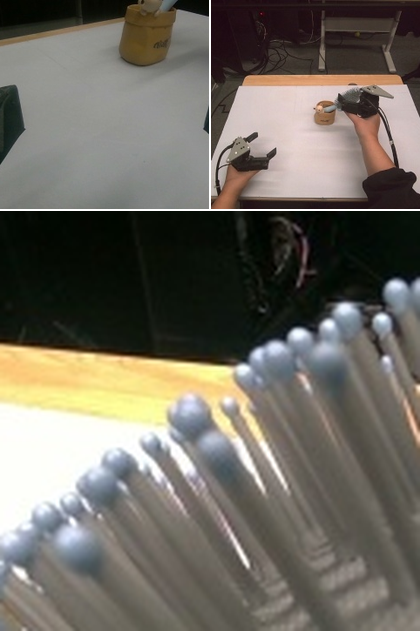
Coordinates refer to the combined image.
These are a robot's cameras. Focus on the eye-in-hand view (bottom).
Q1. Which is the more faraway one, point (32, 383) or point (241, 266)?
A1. Point (241, 266)

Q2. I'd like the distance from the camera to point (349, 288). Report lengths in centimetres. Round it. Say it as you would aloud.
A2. One hundred ninety-two centimetres

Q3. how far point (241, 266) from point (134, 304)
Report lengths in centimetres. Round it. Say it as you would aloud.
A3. Thirty centimetres

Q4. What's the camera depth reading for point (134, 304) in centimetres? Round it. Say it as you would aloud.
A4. One hundred forty-four centimetres

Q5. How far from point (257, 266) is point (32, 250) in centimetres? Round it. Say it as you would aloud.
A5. Fifty-eight centimetres

